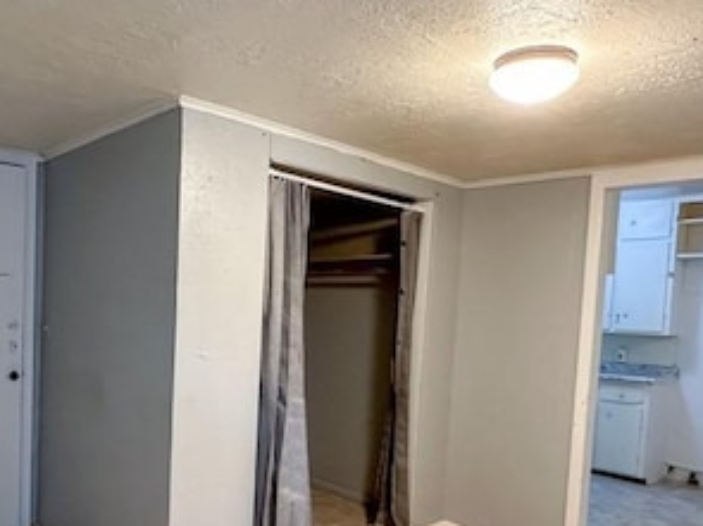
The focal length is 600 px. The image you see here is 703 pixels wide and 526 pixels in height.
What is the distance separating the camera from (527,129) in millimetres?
2907

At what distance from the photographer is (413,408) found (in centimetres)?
362

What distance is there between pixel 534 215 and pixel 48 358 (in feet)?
9.44

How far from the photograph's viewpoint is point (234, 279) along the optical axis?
2.57 metres

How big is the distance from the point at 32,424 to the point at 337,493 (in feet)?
7.37

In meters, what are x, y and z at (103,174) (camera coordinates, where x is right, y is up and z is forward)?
(-1.20, 0.41, 2.78)

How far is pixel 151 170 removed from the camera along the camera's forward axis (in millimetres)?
2516

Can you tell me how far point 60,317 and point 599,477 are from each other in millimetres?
4744

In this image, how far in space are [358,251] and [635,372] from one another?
9.61 ft

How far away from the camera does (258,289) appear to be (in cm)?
268

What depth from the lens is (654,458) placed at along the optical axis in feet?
18.1

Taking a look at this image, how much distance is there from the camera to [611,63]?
7.25 ft

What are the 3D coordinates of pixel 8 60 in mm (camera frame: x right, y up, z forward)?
(-1183, 685, 1976)

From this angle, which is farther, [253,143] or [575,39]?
[253,143]

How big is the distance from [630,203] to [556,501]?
3.22 metres

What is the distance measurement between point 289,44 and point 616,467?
4932 millimetres

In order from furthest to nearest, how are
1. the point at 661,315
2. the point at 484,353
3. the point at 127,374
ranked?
the point at 661,315, the point at 484,353, the point at 127,374

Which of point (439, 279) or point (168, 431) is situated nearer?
point (168, 431)

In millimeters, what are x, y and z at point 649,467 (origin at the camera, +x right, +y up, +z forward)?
(2414, -1777, 5435)

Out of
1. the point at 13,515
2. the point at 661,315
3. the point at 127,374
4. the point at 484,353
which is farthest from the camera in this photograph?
the point at 661,315

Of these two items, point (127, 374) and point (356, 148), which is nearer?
point (127, 374)

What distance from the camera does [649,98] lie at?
255 centimetres

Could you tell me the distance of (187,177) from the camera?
2.40 m
